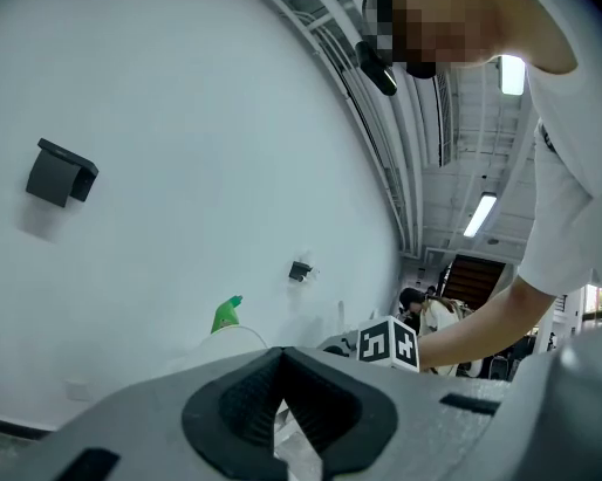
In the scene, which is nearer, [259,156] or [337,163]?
[259,156]

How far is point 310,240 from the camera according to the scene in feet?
3.801

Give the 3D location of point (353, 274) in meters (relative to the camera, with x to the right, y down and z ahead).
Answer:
(0.559, 0.354, 1.841)

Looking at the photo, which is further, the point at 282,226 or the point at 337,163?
the point at 337,163

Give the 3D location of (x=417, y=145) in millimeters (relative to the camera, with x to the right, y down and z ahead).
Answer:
(1144, -940, 1514)

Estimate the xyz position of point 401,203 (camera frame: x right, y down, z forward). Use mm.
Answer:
(1547, -597, 2597)

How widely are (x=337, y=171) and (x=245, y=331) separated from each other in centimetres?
129.2

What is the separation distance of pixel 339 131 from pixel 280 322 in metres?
1.487

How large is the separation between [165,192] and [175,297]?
1.230 ft

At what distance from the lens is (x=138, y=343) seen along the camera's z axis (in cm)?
40.1

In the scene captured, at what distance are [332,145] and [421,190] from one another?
155.0 centimetres

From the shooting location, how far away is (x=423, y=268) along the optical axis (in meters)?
4.888

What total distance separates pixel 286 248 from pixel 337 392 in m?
0.925

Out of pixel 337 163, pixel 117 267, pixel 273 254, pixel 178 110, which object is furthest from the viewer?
pixel 337 163

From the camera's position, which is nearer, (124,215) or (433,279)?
(124,215)

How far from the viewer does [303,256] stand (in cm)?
107.0

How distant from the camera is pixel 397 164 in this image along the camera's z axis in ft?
6.376

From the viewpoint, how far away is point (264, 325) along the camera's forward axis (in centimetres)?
88.9

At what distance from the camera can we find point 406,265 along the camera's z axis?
5.029 metres

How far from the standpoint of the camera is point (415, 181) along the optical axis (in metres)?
2.000

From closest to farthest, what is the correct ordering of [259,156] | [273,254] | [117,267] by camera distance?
[117,267], [259,156], [273,254]

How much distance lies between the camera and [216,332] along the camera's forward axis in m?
0.377

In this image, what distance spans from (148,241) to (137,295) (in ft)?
0.608
